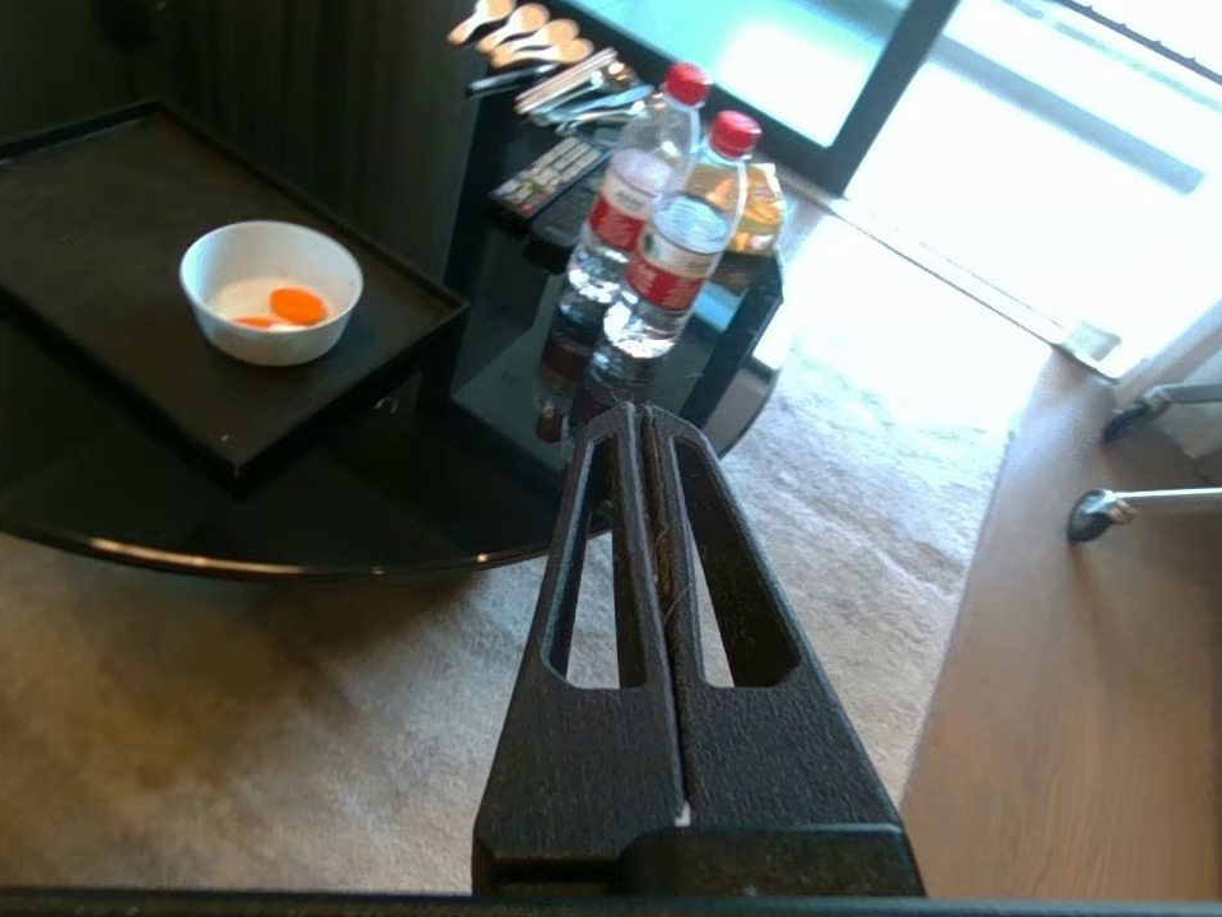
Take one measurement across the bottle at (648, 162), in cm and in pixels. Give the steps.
True span ≈ 22.4 cm
Edge pixels: (564, 310), (701, 70)
Span in pixels = √((701 - 564)² + (310 - 70)²) = 276 px
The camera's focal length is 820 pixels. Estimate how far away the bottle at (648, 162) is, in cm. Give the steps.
Distance from the camera = focal length · true span / span in pixels = 820 · 22.4 / 276 = 66.6 cm
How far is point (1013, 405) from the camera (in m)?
1.643
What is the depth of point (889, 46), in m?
1.679
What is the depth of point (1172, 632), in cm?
137.8
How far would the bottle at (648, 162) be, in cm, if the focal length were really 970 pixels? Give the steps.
Distance from the camera = focal length · true span / span in pixels = 970 · 22.4 / 276 = 78.7 cm
